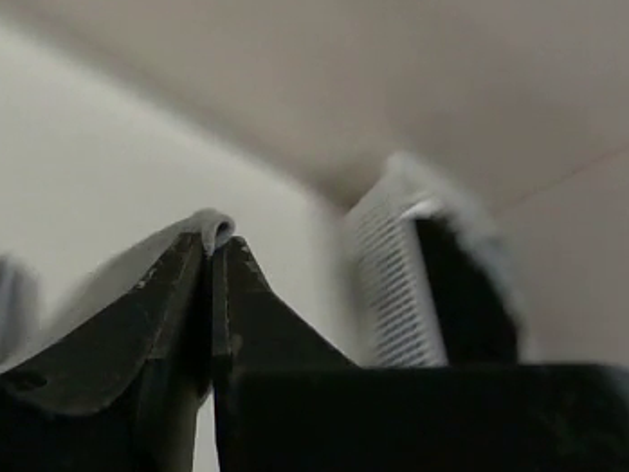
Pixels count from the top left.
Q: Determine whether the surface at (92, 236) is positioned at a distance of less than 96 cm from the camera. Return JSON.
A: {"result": true}
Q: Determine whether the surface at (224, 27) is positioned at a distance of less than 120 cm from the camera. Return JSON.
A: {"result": true}
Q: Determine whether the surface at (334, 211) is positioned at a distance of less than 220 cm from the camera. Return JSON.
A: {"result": true}
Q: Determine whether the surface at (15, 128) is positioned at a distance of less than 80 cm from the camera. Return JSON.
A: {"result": true}
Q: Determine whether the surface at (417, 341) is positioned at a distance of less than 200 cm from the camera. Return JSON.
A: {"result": true}
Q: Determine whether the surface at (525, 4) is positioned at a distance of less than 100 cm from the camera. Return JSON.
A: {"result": true}
